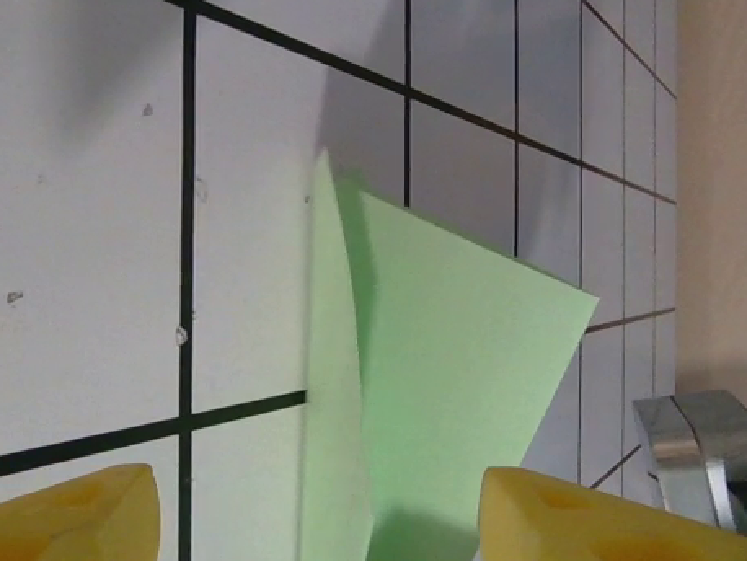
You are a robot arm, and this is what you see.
Prompt: What left-right and up-down translation of the end effector aligns it with the light green paper at pixel 336,507, leaving depth alone?
Response: Shift it 0.6cm to the right and 6.3cm down.

Prompt: From the camera, how far is the light green paper at pixel 336,507?
Response: 17.2cm from the camera.

